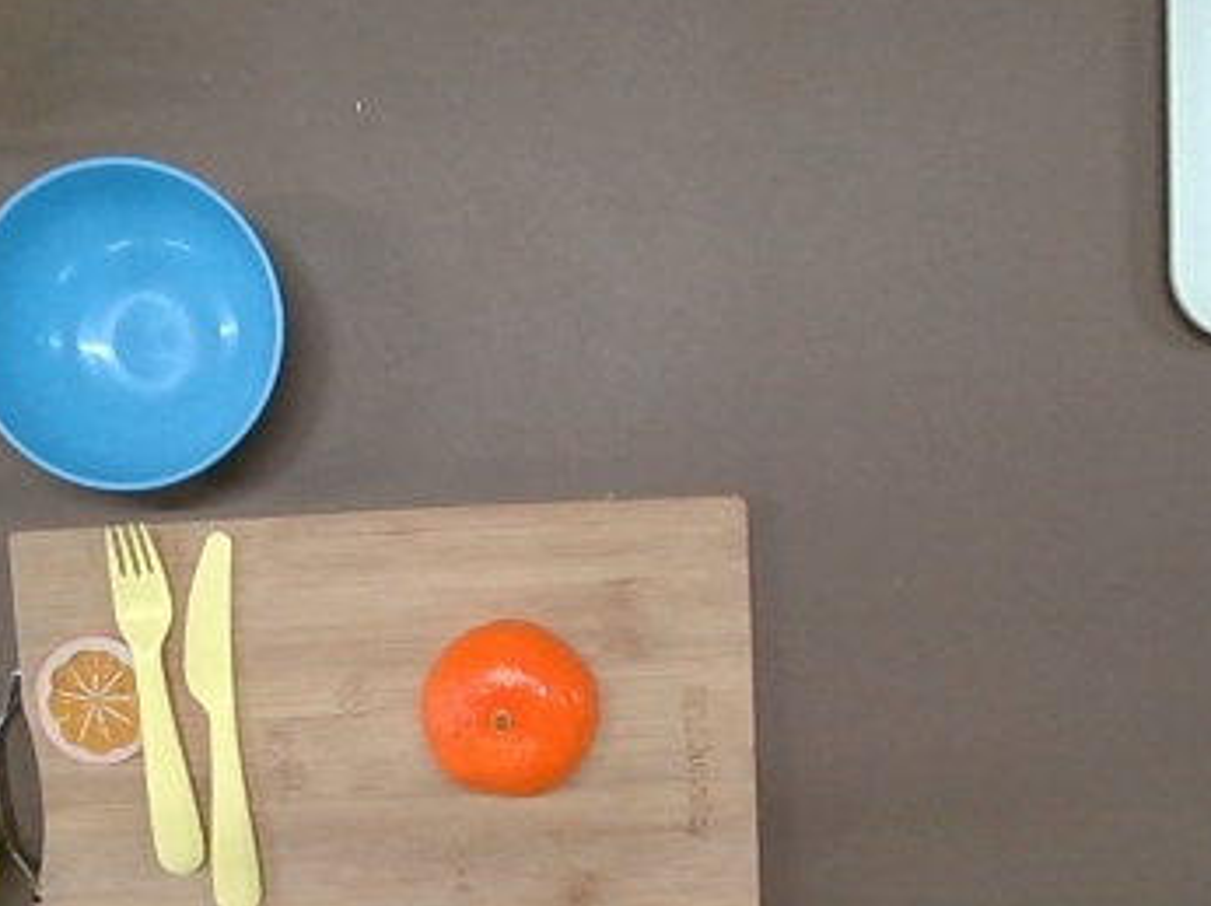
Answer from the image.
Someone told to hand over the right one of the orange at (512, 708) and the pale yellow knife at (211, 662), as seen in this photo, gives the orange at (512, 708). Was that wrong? No.
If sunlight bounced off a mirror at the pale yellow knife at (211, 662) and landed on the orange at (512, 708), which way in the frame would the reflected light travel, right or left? Right.
